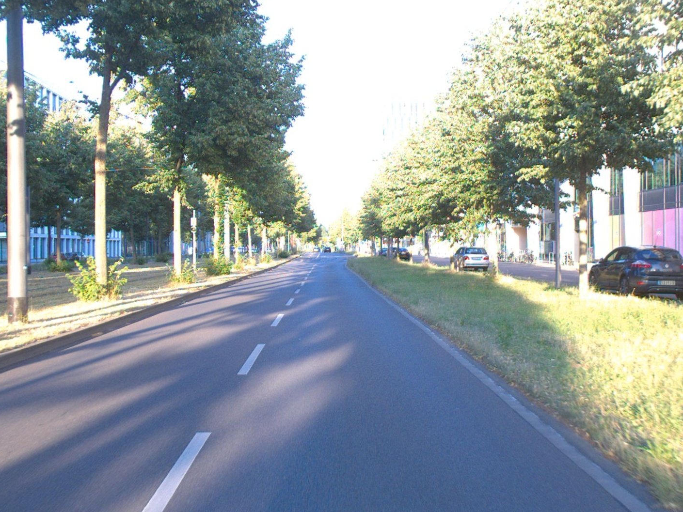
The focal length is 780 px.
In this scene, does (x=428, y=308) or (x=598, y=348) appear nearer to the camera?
(x=598, y=348)

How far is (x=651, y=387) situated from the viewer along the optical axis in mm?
7731

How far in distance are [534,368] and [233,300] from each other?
48.8ft

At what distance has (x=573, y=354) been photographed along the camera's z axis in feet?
33.2

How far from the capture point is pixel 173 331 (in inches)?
557

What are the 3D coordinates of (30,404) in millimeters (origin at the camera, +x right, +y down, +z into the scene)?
(-3004, 1371, 7585)

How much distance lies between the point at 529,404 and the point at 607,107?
11.8 metres

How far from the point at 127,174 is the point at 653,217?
36144 mm

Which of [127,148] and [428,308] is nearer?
[428,308]

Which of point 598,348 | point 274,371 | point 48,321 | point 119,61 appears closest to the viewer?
point 274,371

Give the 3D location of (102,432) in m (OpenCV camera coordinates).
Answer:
(-1.97, 1.39, 6.47)

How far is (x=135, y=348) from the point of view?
1172 cm

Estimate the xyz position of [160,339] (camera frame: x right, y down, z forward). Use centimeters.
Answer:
(-297, 131, 1285)

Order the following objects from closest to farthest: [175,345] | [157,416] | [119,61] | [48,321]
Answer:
[157,416] < [175,345] < [48,321] < [119,61]

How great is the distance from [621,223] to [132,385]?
48014 millimetres

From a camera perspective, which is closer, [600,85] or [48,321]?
[48,321]

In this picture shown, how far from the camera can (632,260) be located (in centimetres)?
2148

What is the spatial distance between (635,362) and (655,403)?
256 cm

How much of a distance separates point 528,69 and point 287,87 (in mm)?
12737

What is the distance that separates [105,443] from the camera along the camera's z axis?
6.06 meters

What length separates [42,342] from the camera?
11.1 metres

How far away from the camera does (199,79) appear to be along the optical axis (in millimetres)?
28932

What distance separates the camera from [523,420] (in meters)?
7.01
